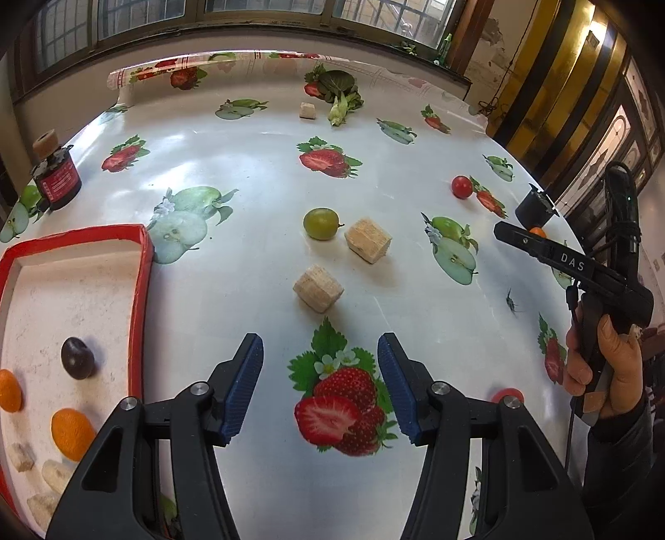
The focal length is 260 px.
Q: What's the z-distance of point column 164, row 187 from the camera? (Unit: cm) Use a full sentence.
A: From where the picture was taken, point column 164, row 187 is about 21cm away.
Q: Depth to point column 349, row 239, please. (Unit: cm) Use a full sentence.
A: Point column 349, row 239 appears at a camera distance of 20cm.
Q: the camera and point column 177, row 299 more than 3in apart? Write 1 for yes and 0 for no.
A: 1
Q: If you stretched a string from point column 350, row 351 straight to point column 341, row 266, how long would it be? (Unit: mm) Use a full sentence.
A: The direct distance between point column 350, row 351 and point column 341, row 266 works out to 68mm.
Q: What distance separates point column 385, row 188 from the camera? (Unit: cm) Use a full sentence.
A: Point column 385, row 188 sits 27cm from the camera.
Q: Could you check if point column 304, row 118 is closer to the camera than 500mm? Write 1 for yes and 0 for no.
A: 1
